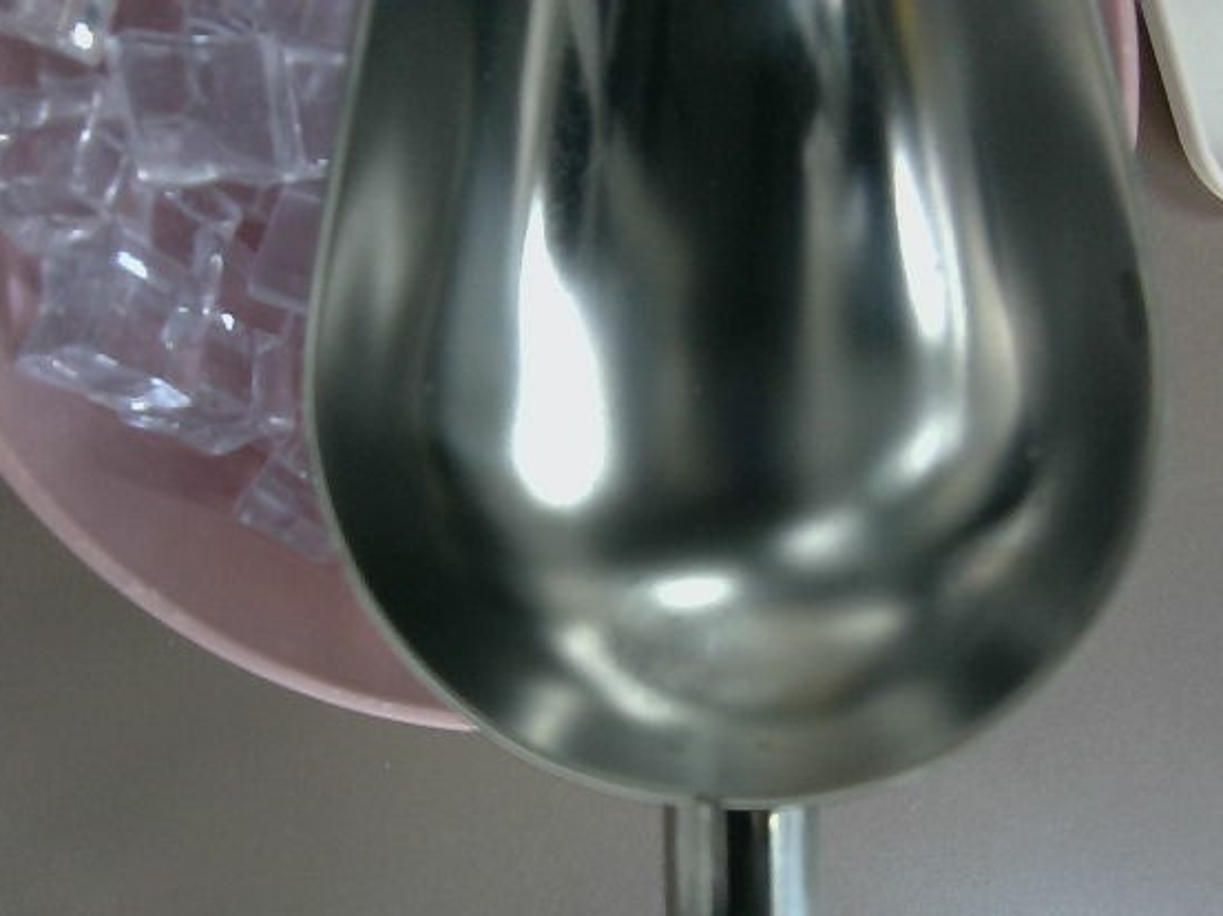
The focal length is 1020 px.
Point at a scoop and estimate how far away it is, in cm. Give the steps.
Location: (730, 366)
Edges: (339, 531), (1129, 531)
Apparent span = 1129 - 339 = 790 px
True span ~ 9.6 cm
Distance from the camera = focal length * true span / apparent span = 1020 * 9.6 / 790 = 12.4 cm
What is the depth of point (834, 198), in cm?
13.3
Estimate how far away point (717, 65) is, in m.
0.133
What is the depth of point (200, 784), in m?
0.270
